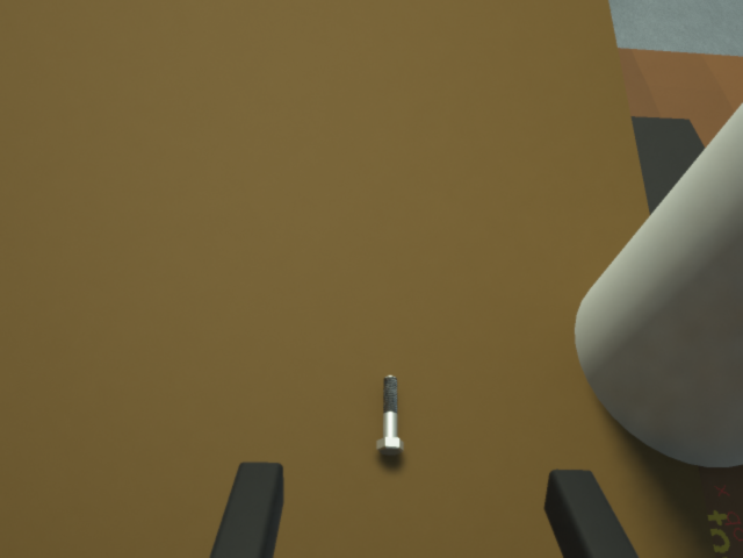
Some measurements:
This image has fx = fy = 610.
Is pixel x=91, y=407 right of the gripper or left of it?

Pretty sure it's left.

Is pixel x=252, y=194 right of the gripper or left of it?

Pretty sure it's left.

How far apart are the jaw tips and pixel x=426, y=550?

Looks like 59 mm.

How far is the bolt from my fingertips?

It measures 61 mm.

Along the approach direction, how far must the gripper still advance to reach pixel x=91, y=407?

Pixel x=91, y=407 is 54 mm ahead.

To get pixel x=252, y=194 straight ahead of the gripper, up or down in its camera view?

Up, in the image.

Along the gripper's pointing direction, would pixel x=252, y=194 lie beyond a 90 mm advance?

Yes

